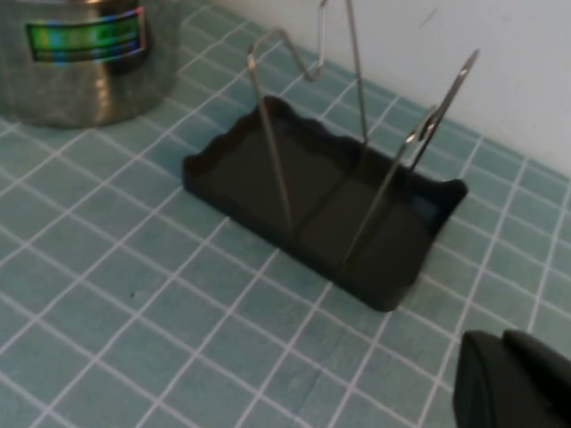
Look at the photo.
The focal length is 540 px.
The rack near (224,178) has a depth from the camera of 44.3 cm.
Looking through the camera, point (287,106) is about 49.7 cm away.
In this photo, of point (483,370) and point (349,158), the more distant one is point (349,158).
Measured from the camera, point (45,374) is 32.0 cm away.
From the viewpoint of this photo, point (68,75) is 41.3 cm away.
